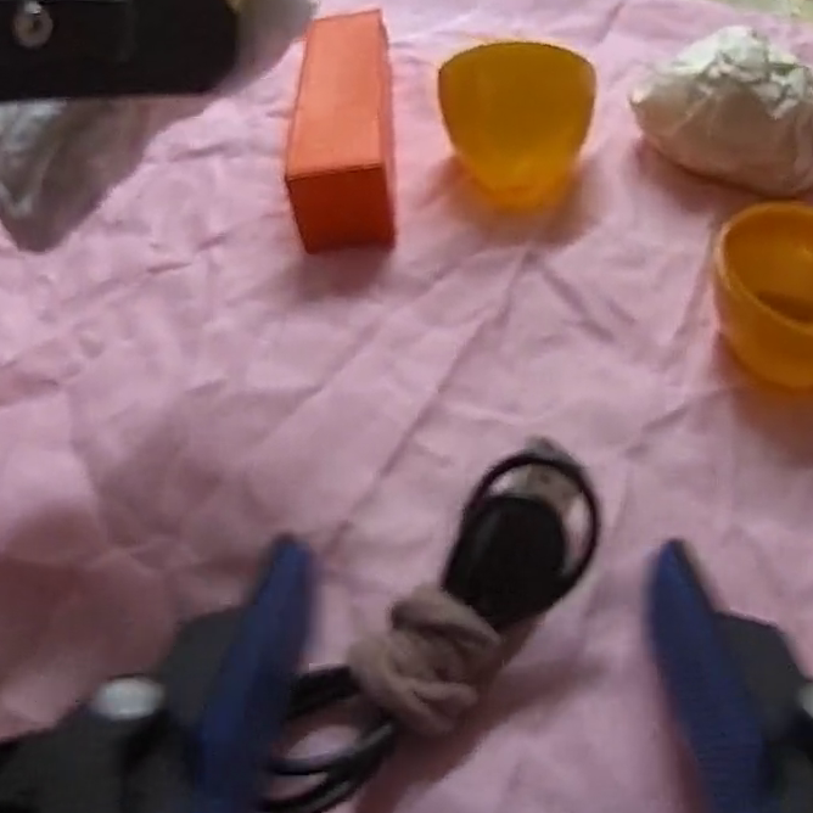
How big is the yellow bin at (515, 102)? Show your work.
Real size ≈ 3.6 cm
Edge pixels: (446, 125), (589, 125)
Apparent size = 589 − 446 = 143 px
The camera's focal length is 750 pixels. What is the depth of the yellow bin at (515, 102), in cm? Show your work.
Distance from the camera = focal length × real size ÷ apparent size = 750 × 3.6 ÷ 143 = 18.9 cm
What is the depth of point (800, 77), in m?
0.18
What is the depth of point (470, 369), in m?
0.15
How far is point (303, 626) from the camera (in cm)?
10.9
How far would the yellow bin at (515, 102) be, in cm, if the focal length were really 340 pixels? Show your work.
Distance from the camera = focal length × real size ÷ apparent size = 340 × 3.6 ÷ 143 = 8.6 cm
